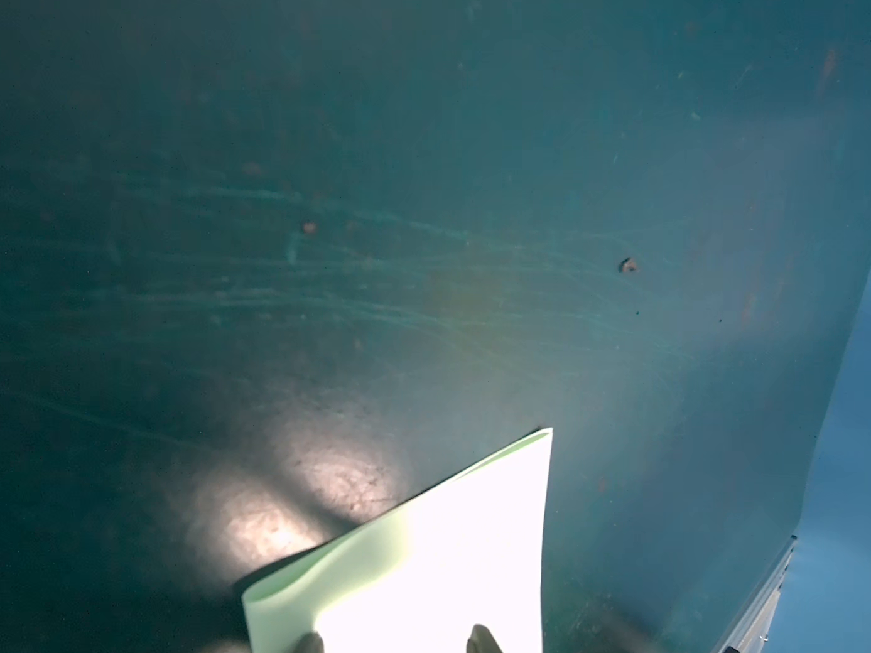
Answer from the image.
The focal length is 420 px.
Side offset from my fingertips to the paper at (437, 568)? Give it in m. Reply in plain English. Answer: It's 0.013 m right.
How far must the end effector move forward until its tips are level with the paper at (437, 568)? Give it in m. Reply in plain English. Answer: 0.021 m.
